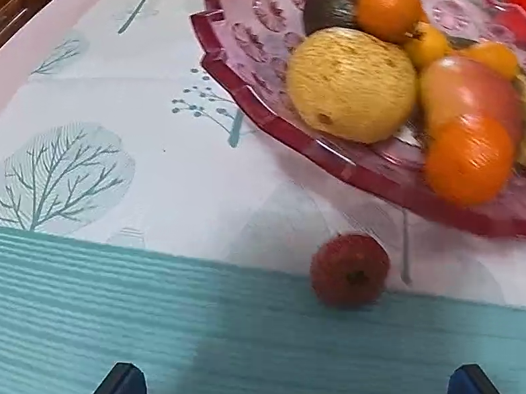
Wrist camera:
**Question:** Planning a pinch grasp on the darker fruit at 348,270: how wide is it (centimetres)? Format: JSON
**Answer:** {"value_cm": 3.4}

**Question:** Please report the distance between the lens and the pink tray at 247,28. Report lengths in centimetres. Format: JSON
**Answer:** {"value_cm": 21.8}

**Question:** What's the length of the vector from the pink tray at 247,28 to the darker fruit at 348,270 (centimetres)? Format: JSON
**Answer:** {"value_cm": 15.8}

